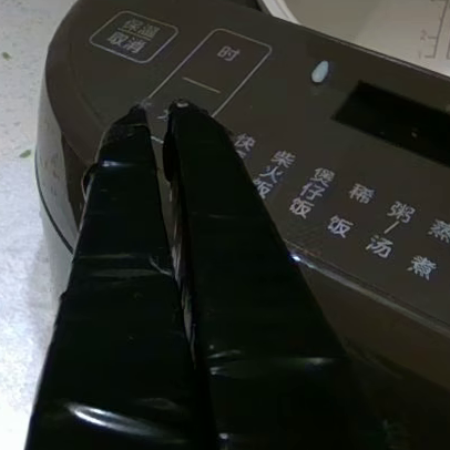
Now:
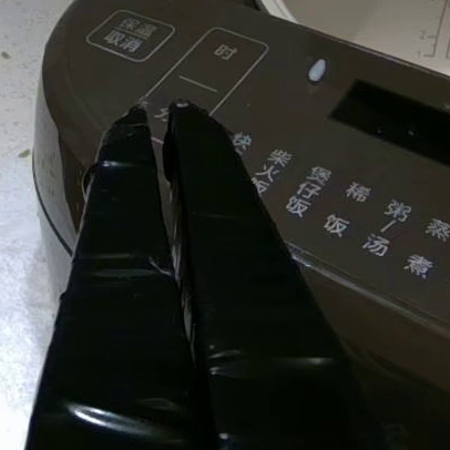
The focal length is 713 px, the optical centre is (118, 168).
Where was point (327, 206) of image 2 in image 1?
[330, 208]
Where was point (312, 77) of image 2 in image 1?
[315, 78]
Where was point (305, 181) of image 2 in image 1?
[308, 182]
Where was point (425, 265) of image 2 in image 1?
[428, 266]
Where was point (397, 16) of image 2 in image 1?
[398, 17]
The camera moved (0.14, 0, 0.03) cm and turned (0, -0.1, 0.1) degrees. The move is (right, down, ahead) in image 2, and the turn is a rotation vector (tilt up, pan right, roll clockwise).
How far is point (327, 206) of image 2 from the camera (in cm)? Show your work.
Match in image 1: (330, 208)
Lens distortion: small
Corrected for the turn = (330, 208) rotated by (0, 0.1, -0.1) degrees = (331, 208)
Disparity in x = 331 - 327 = 4 px, too small to triangulate
Depth by eye ≈ 16.1 cm
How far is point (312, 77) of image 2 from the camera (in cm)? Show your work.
Match in image 1: (315, 78)
Lens distortion: small
Corrected for the turn = (315, 78) rotated by (0, 0.1, -0.1) degrees = (316, 78)
Disparity in x = 316 - 312 = 4 px, too small to triangulate
Depth by eye ≈ 18.8 cm
